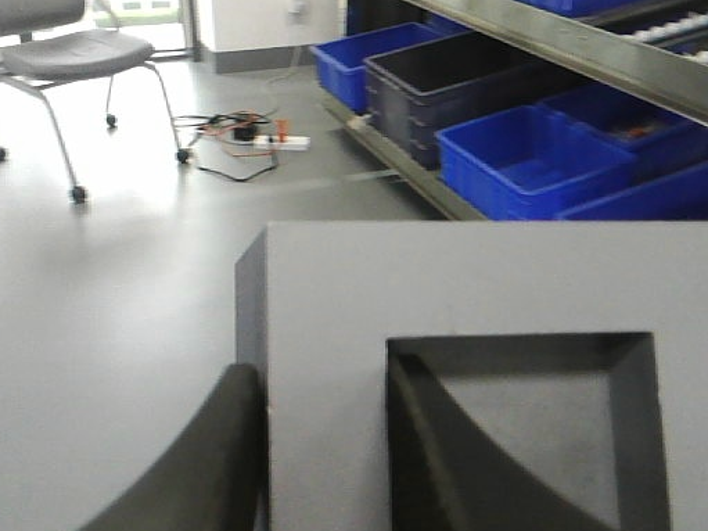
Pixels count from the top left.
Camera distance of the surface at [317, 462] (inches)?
roughly 4.5 in
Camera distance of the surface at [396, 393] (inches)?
roughly 4.2 in
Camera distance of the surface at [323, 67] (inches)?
roughly 101.5 in
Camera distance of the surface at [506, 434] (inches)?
roughly 5.3 in
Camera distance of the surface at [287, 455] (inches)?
roughly 4.4 in
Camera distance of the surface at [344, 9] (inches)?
roughly 105.5 in
